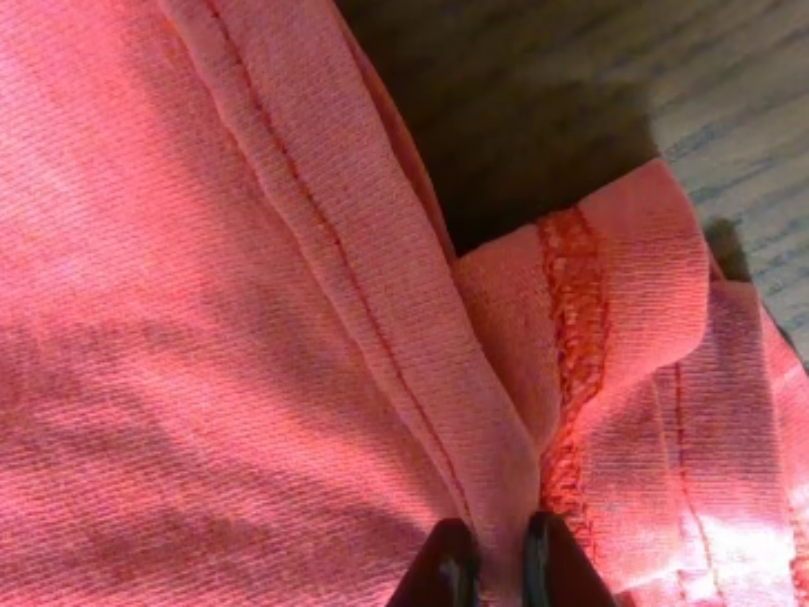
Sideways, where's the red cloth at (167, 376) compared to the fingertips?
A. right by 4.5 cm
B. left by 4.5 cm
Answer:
B
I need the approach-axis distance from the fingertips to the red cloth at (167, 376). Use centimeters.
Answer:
1.5 cm
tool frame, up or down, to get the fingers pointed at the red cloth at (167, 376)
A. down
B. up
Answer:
B
